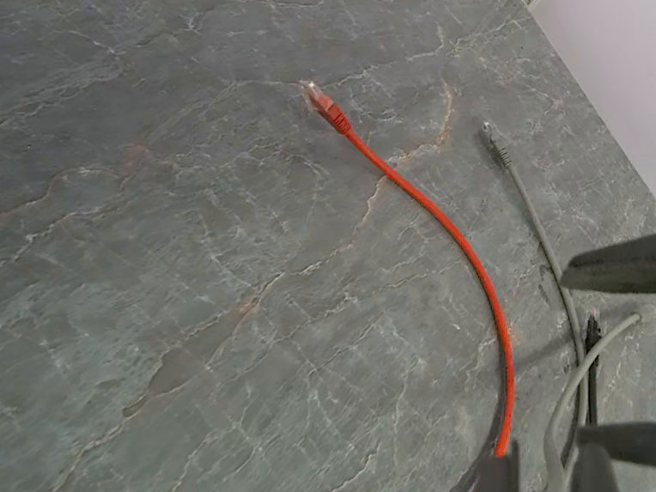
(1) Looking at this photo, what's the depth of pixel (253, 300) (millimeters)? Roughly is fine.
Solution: 352
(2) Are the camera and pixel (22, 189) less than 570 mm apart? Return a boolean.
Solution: true
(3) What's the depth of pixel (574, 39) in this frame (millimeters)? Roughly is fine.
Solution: 674
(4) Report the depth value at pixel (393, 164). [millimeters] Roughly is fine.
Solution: 437
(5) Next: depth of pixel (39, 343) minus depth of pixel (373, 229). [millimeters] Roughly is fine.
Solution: -95
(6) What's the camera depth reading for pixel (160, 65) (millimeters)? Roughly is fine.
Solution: 395
